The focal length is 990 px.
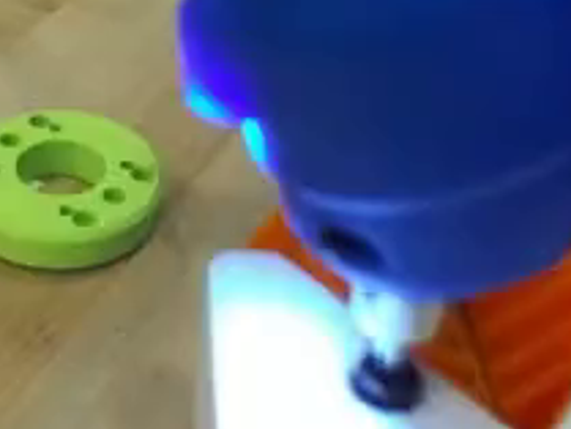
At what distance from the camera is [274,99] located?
11.6 centimetres

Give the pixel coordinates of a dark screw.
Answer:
[392,383]

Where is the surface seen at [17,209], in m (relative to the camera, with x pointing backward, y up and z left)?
(-0.389, 0.002, 0.107)

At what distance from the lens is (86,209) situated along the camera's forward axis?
1.295ft

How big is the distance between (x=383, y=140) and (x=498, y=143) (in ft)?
0.040

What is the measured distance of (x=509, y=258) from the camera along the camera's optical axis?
129 millimetres

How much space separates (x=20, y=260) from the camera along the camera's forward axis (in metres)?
0.387

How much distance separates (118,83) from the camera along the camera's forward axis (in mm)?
503

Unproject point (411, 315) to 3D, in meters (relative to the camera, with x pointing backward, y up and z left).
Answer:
(-0.126, -0.012, -0.015)

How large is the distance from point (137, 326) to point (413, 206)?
273mm

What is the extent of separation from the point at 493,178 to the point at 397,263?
0.020m

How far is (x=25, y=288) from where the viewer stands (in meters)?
0.385

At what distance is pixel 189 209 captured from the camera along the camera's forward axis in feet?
1.432

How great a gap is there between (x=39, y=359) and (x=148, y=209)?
0.259 feet

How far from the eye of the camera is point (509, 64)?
10.5 cm
